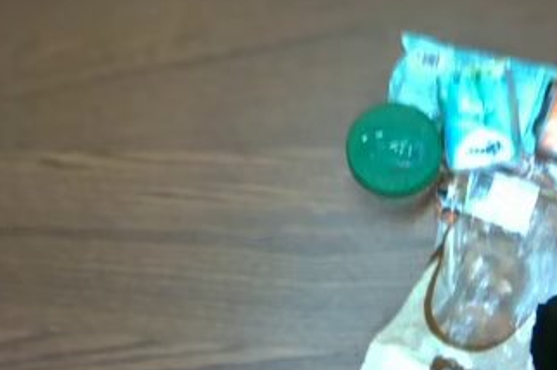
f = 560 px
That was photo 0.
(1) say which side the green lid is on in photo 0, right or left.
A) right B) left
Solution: A
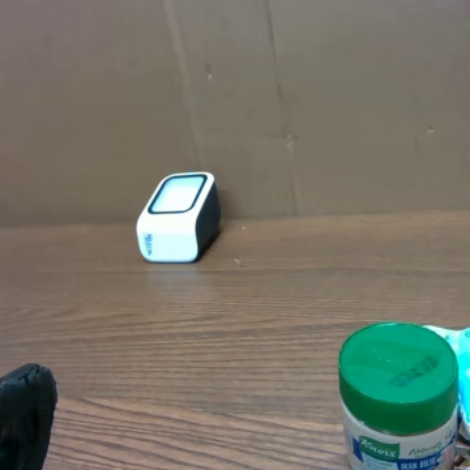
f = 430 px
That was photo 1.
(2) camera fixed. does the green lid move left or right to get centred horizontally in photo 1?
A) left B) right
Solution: A
